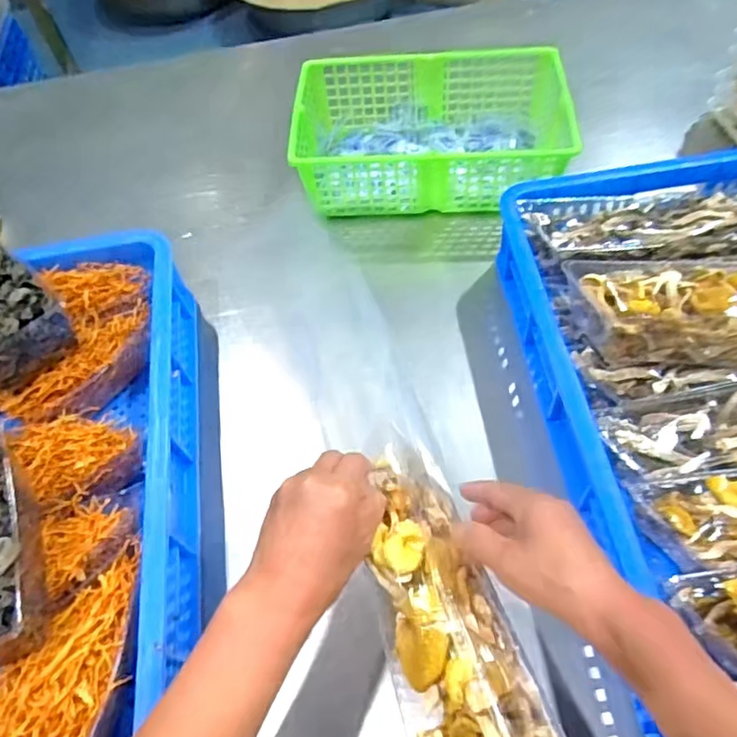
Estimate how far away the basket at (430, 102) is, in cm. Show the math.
Edge pixels: (288, 141), (579, 126)
True size ≈ 38.8 cm
Apparent size = √((579 - 288)² + (141 - 126)²) = 291 px
Focal length ≈ 600 px
Distance from the camera = focal length · true size / apparent size = 600 · 38.8 / 291 = 80.0 cm
